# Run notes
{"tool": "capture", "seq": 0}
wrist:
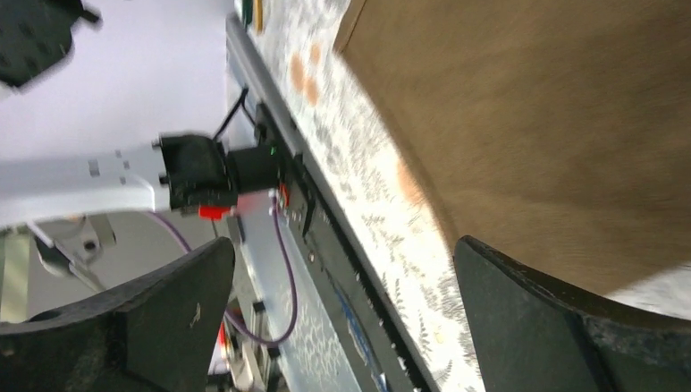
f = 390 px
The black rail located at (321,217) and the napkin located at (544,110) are 11.7 inches apart.
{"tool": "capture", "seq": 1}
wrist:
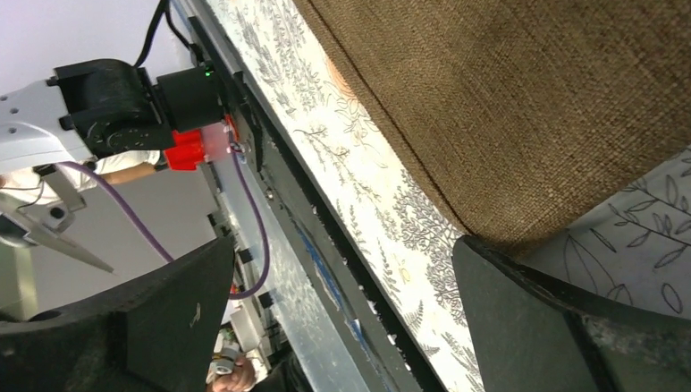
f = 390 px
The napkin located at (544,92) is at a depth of 3.7 inches.
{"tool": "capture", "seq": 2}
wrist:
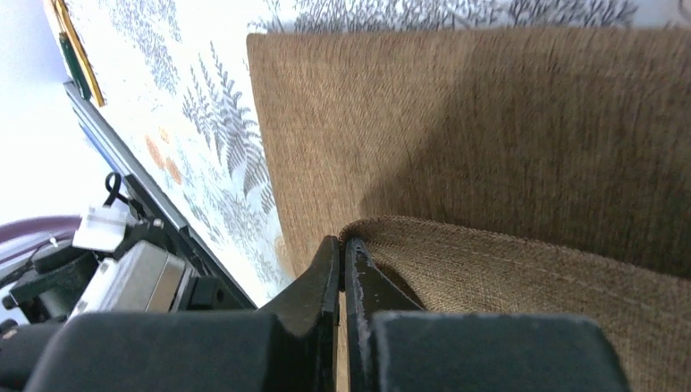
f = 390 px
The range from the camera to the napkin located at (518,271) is 4.1 inches.
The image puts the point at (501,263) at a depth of 4.2 inches.
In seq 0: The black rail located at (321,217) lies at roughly 17.1 inches from the camera.
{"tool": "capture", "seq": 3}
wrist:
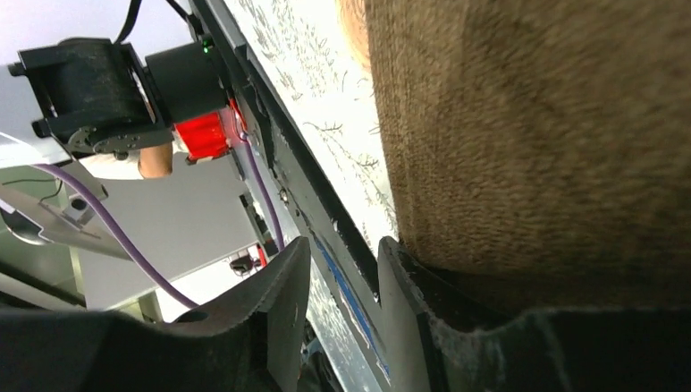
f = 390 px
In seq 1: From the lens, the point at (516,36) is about 3.7 inches away.
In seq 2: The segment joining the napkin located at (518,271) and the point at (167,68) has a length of 10.1 inches.
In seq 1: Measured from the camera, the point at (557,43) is 3.4 inches away.
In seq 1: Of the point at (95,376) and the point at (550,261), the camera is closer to the point at (95,376).
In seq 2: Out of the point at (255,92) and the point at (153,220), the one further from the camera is the point at (153,220).
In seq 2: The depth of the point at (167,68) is 10.4 inches.
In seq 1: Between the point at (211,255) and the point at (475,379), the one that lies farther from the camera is the point at (475,379).
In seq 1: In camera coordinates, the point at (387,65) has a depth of 5.8 inches.
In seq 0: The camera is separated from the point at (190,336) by 4.2 inches.
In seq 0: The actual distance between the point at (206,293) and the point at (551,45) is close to 6.4 inches.
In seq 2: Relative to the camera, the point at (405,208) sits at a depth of 5.4 inches.
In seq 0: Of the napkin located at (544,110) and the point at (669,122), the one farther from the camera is the napkin located at (544,110).
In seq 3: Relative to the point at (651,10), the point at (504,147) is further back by 1.2 inches.
